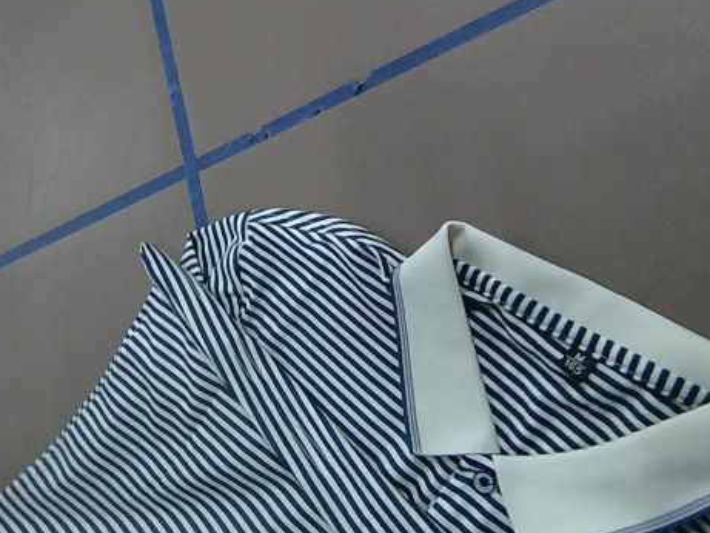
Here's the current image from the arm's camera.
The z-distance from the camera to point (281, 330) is 403 mm.
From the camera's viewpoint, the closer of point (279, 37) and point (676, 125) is point (676, 125).
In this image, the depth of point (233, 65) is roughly 460 mm.
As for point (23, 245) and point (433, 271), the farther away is point (23, 245).
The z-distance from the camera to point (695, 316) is 318 mm.
